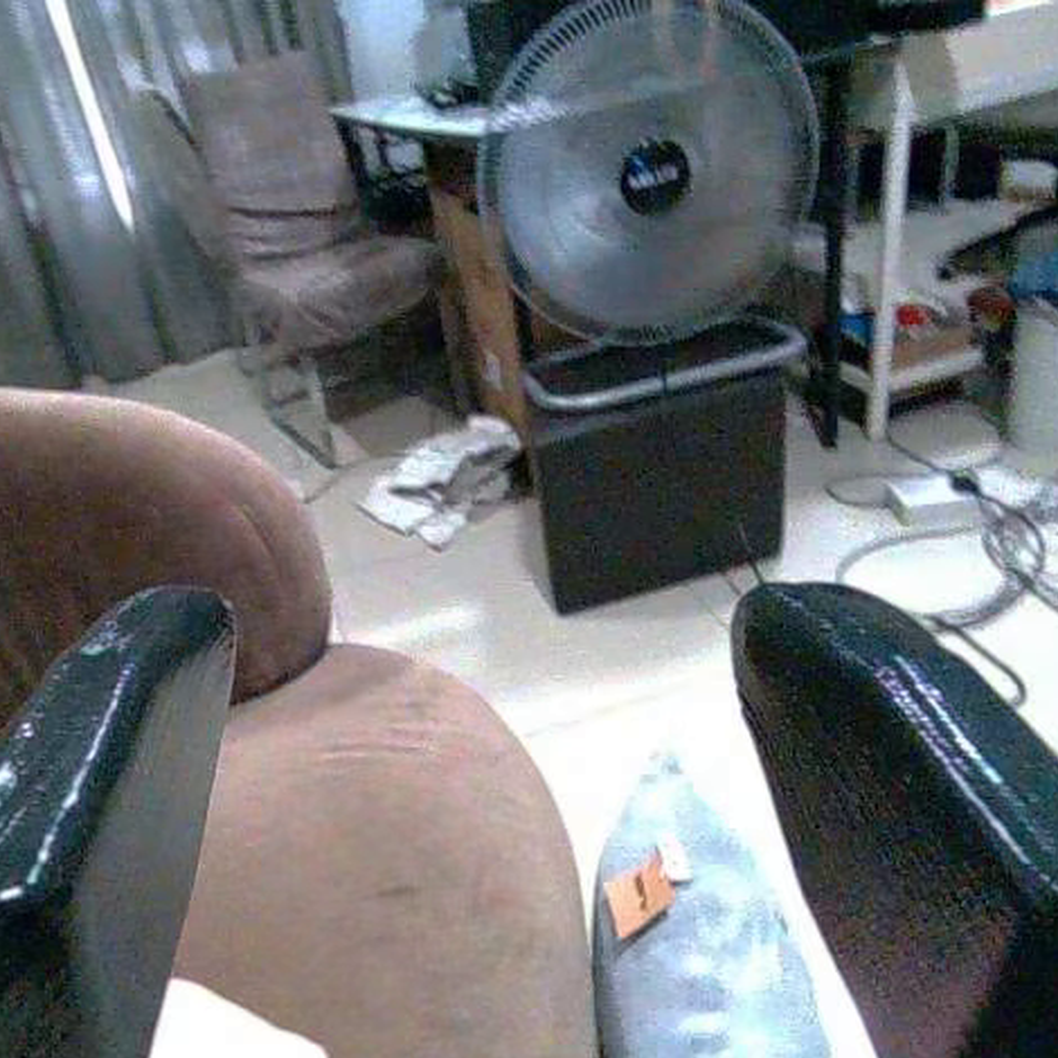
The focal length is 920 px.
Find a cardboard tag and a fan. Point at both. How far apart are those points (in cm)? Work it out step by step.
Cardboard tag: at (638, 894), depth ≈ 55.4 cm
Fan: at (653, 140), depth ≈ 116.4 cm
Offset in the image plane ≈ 74.4 cm
Depth offset = 116.4 - 55.4 = 61.0 cm
Distance = sqrt(offset in the image plane^2 + depth offset^2) = sqrt(74.4^2 + 61.0^2) = 96.2 cm
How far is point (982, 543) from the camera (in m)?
1.32
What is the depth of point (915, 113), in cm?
137.4
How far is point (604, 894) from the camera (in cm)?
58.4
